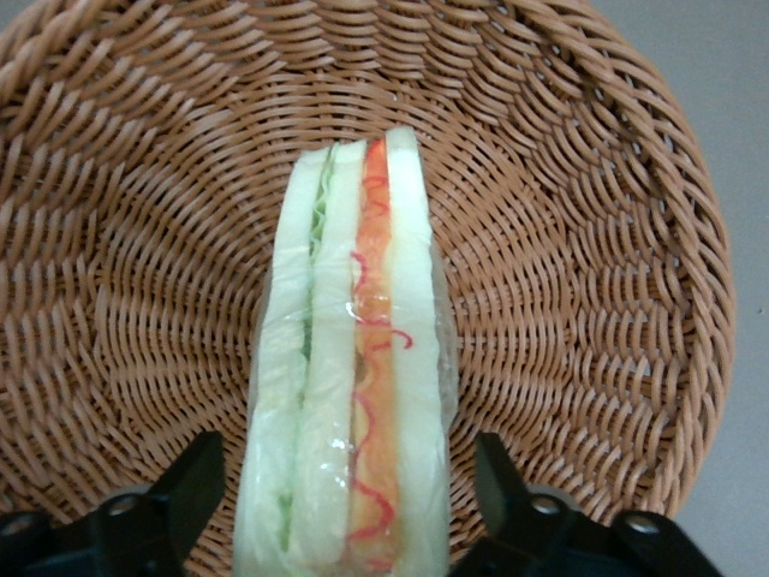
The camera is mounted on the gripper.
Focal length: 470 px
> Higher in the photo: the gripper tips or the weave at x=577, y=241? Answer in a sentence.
In the photo, the weave at x=577, y=241 appears higher than the gripper tips.
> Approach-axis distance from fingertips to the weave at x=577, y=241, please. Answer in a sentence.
The forward offset of the weave at x=577, y=241 from the gripper's fingertips along the approach axis is 47 millimetres.
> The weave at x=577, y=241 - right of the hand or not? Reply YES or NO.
YES
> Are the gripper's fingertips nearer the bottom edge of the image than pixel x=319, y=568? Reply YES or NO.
NO.
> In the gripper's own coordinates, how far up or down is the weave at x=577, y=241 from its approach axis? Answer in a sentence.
The up/down move of the end effector in its own frame that lines it up with the weave at x=577, y=241 is 68 millimetres up.
